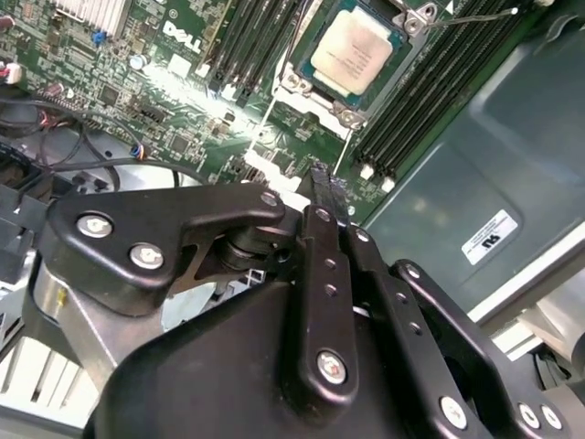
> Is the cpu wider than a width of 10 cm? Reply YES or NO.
NO
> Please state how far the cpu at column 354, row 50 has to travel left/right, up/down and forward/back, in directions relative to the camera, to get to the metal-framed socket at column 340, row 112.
left: 0.6 cm, down: 3.2 cm and forward: 2.6 cm
